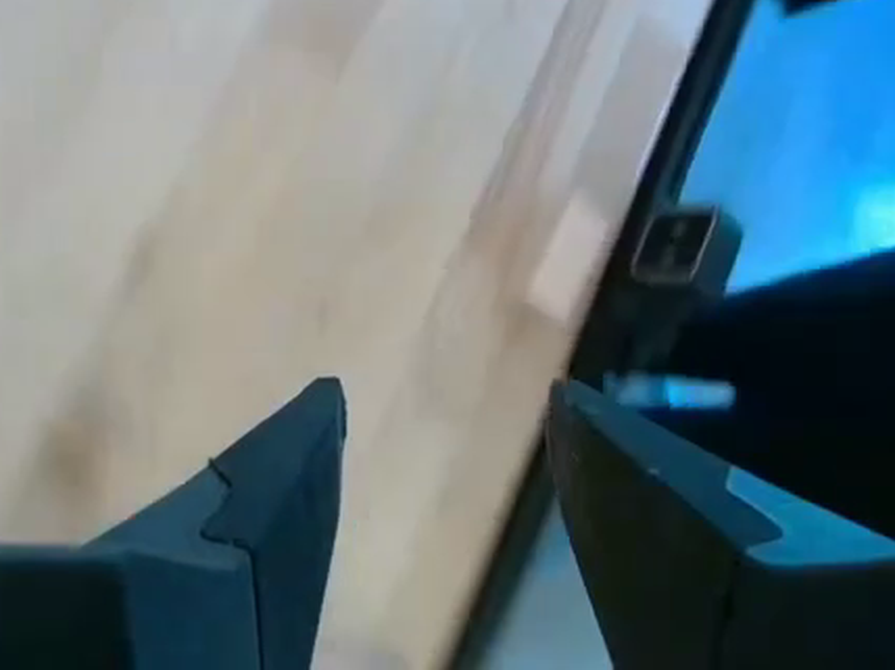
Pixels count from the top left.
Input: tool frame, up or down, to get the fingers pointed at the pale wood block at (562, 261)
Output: down
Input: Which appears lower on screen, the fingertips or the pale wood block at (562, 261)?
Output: the fingertips
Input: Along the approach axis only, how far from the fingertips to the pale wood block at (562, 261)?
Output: 28.3 cm
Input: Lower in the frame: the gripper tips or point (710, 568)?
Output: point (710, 568)
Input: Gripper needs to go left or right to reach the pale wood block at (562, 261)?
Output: right
